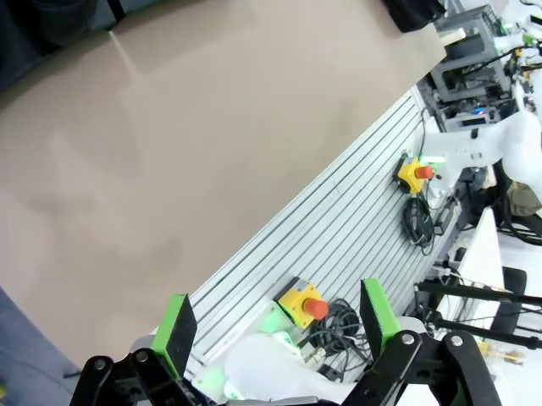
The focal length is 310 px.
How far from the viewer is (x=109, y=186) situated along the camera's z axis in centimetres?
33.7

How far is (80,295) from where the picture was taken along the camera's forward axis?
0.316 m

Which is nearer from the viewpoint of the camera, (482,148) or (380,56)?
(380,56)

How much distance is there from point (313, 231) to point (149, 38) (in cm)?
50.9

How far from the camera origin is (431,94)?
7.513 feet

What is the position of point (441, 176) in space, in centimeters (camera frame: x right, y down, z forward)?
(53.2, -10.1, 87.0)

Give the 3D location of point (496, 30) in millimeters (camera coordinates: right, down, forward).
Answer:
(1811, -1447, 1697)

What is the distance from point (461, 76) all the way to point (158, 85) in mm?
2800

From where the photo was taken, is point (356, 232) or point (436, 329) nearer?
point (356, 232)

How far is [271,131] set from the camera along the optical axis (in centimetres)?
45.8

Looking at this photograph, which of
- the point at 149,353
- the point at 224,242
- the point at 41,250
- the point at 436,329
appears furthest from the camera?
the point at 436,329

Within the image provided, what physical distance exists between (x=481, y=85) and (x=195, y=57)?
265.5 centimetres

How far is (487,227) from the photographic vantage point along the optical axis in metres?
1.062

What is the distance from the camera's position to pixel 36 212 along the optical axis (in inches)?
11.28

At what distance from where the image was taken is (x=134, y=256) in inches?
13.98

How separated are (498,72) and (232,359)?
2489 millimetres

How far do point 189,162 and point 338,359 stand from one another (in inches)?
24.67

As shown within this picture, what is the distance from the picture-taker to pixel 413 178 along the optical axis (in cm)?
79.5

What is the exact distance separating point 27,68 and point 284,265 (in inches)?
22.66

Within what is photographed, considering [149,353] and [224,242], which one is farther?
[224,242]

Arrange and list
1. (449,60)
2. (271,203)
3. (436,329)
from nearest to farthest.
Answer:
(271,203) < (436,329) < (449,60)

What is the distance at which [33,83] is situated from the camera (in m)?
0.271

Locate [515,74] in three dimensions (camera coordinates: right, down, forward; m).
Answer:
(1.985, -1.103, 1.774)
